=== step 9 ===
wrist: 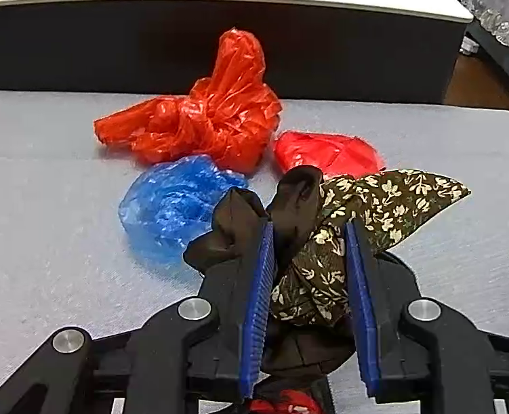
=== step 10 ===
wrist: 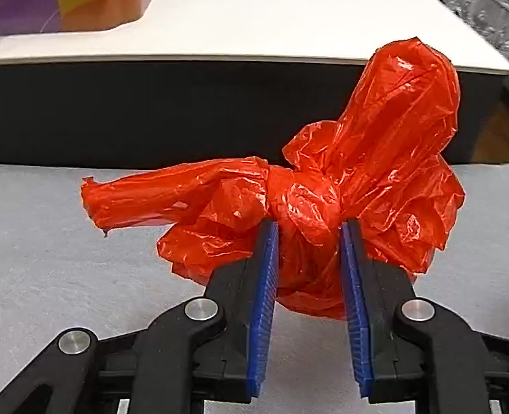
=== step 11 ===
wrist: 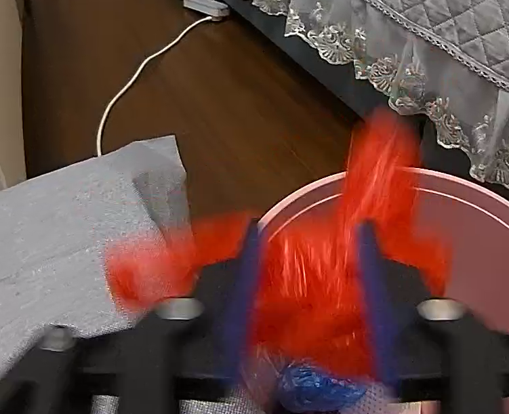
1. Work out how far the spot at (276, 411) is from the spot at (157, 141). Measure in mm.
About 279 mm.
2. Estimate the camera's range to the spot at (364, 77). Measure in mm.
Close to 613 mm.
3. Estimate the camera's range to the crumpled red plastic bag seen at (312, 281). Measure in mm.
Somewhere near 127 mm.
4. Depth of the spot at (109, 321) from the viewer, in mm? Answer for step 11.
That's 200 mm.
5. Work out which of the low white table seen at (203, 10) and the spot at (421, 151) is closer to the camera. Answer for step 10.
It's the spot at (421, 151).
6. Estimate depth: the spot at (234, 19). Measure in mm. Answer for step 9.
Approximately 316 mm.
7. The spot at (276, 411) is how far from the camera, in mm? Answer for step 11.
380 mm or so.
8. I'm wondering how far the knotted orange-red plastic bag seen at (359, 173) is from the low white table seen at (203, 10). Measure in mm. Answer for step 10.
Roughly 244 mm.
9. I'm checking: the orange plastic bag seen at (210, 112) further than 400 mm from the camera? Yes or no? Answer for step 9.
No.
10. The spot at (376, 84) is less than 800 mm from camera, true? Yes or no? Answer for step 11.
Yes.
